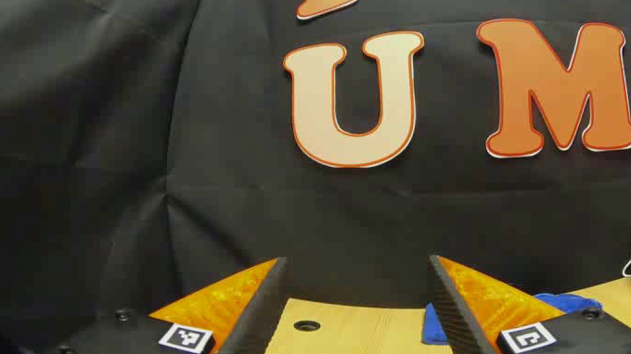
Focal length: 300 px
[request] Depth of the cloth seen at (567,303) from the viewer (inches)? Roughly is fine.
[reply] 15
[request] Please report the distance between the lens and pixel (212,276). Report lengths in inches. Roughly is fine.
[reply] 30
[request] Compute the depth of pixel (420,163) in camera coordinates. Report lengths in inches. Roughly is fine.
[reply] 23
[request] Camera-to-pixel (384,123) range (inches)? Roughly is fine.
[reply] 23
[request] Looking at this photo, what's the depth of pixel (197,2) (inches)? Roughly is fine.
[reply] 30
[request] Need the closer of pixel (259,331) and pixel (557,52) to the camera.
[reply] pixel (259,331)
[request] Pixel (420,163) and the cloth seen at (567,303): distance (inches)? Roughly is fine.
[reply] 19
